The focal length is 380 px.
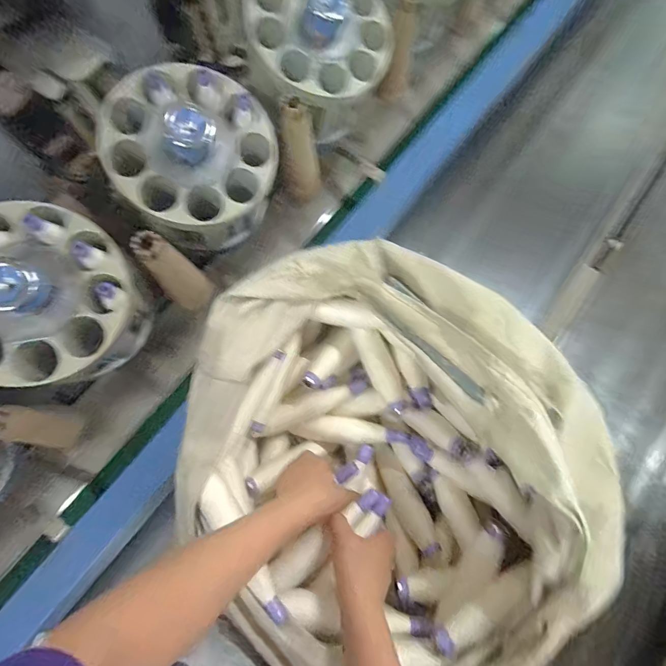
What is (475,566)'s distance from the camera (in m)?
0.451

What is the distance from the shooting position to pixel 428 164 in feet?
4.402

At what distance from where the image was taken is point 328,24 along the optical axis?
0.645 metres

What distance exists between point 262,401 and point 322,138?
599mm

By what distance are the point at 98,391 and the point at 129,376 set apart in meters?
0.085

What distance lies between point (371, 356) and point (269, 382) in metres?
0.147

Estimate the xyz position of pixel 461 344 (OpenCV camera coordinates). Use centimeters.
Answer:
(14.8, 1.3, 43.8)

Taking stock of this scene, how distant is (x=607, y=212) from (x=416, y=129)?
0.802 meters

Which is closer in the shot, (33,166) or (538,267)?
(33,166)

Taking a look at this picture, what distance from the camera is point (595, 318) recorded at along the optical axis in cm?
143.5

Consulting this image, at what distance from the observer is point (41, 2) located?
23.81 inches

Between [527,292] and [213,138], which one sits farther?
[527,292]

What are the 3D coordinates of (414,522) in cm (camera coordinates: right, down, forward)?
(11.4, 26.5, 53.3)

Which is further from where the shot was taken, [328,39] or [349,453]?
[328,39]

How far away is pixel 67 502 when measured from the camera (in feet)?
3.386

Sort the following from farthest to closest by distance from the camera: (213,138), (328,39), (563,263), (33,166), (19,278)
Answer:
(563,263)
(33,166)
(328,39)
(213,138)
(19,278)

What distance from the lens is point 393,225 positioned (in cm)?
132.9

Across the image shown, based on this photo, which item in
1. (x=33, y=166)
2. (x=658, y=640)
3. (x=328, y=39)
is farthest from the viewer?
(x=658, y=640)

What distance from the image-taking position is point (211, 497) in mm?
452

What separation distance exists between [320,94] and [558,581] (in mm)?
730

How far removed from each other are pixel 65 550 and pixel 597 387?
1.578m

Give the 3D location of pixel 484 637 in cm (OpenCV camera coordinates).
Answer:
(15.4, 31.0, 38.8)

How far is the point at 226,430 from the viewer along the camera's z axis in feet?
1.528
